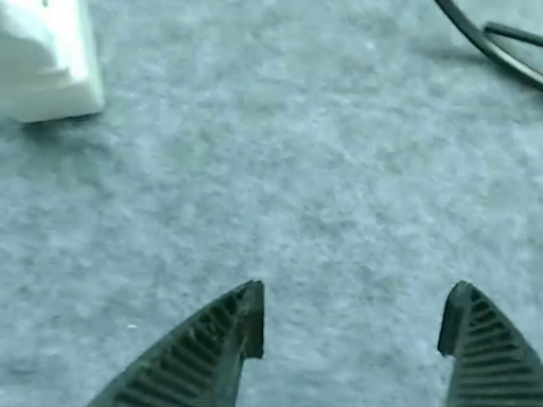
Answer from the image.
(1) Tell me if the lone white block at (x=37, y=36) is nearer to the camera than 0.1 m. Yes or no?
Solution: No
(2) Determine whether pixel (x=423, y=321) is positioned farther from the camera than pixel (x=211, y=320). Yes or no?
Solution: Yes
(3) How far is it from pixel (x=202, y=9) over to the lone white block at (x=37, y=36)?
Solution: 0.058 m
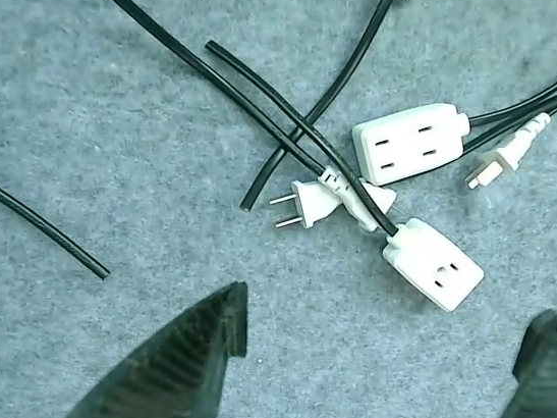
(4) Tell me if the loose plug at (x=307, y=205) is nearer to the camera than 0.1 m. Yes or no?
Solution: No
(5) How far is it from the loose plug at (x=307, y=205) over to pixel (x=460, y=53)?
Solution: 0.111 m
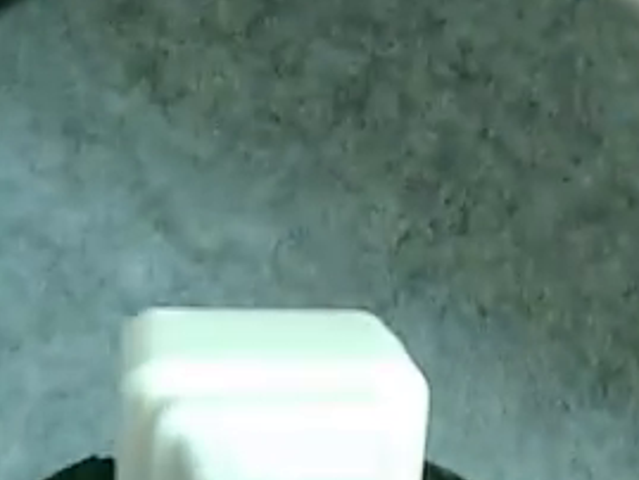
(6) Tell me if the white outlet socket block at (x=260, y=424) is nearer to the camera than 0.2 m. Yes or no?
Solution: Yes
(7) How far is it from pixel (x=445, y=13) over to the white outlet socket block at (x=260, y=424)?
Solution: 0.170 m
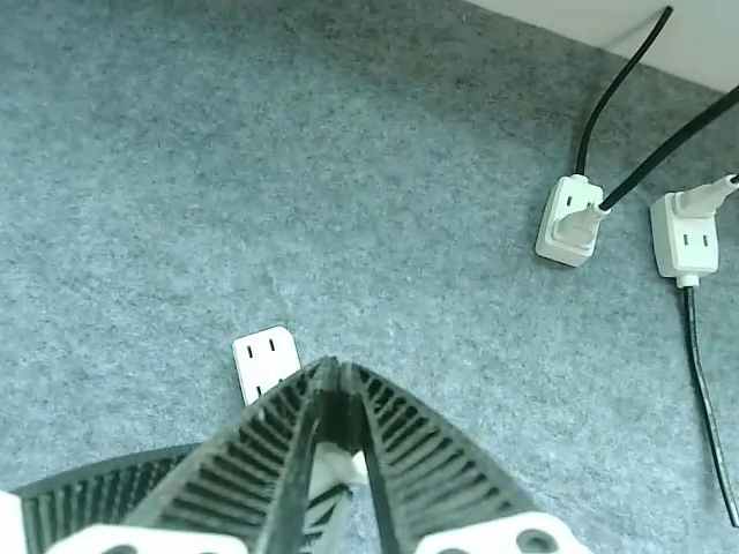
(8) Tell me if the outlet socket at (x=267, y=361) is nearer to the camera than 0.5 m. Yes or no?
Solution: Yes
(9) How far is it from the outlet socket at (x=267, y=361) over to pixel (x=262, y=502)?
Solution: 0.167 m
